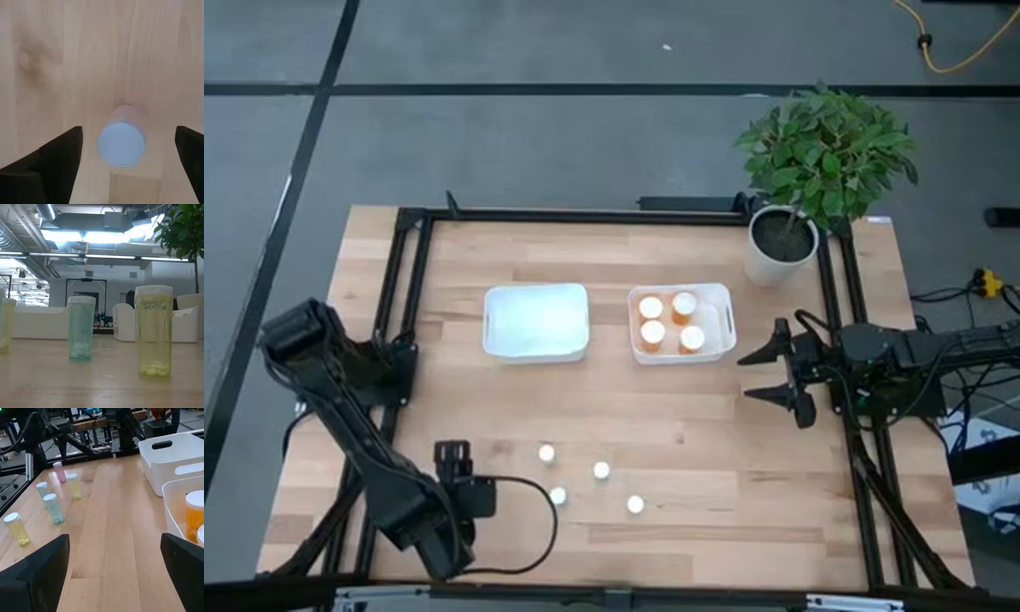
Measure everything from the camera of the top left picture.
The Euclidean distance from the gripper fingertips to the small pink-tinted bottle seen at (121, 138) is 0.5 cm.
